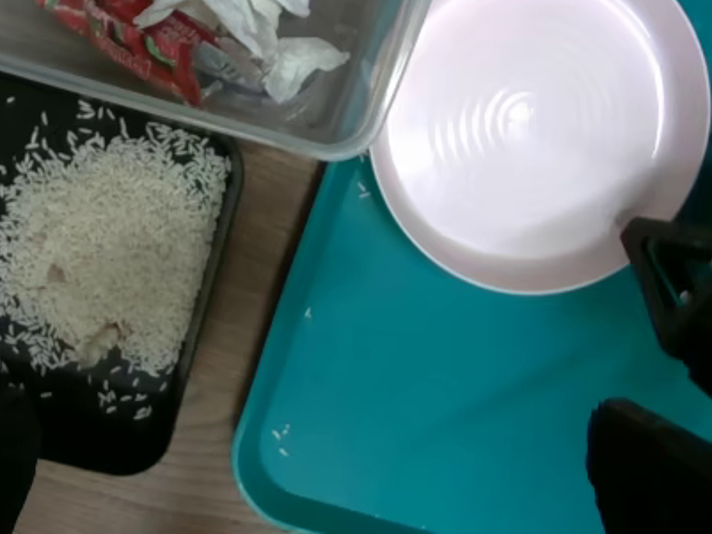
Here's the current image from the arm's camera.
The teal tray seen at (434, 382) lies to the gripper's right.
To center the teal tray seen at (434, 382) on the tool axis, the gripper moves 7 centimetres to the right and 16 centimetres down.
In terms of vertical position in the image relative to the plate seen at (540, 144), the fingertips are further down.
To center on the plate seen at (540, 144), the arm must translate right.
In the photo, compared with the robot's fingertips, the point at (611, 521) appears lower.
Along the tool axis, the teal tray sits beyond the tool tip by 19 centimetres.
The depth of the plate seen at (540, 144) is 32 centimetres.
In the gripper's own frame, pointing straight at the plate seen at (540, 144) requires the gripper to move down.
